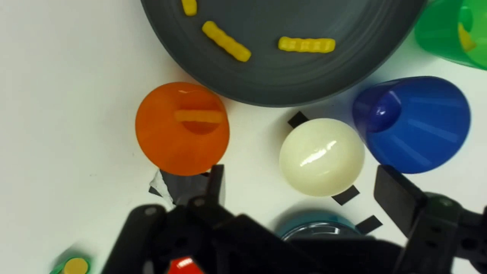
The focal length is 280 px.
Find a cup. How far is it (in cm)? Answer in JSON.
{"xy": [411, 110], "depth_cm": 28.6}
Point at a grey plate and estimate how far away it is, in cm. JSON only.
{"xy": [284, 78], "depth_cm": 28.1}
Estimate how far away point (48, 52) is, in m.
0.291
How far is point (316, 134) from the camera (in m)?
0.282
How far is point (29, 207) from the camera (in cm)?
34.5
